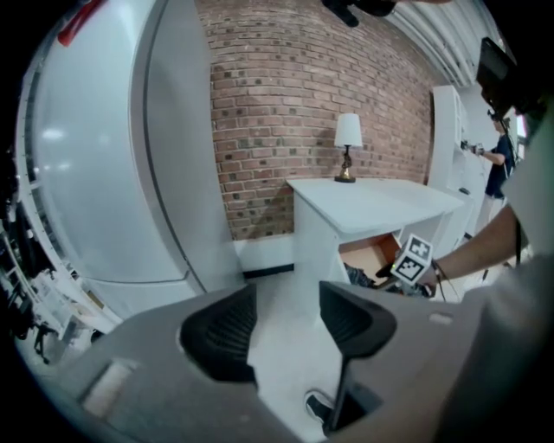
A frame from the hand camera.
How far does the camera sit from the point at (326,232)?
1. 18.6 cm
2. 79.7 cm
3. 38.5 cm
3.
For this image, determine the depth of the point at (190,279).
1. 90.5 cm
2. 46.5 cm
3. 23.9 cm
3.
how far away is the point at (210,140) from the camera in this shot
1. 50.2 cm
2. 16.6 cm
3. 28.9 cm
1.
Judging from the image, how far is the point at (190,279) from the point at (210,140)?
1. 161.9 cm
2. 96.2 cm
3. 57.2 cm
3.
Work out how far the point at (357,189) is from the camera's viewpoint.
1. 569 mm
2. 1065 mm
1.
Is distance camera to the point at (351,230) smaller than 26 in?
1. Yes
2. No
1.
